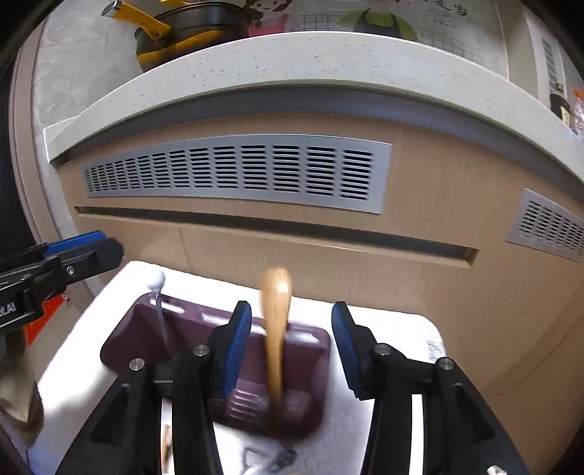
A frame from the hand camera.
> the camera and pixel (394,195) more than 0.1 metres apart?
Yes
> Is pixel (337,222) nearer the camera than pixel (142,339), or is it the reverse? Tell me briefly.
Of pixel (337,222) and pixel (142,339), the camera is closer to pixel (142,339).
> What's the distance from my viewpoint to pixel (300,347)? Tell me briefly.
Pixel (300,347) sits 0.160 metres from the camera.
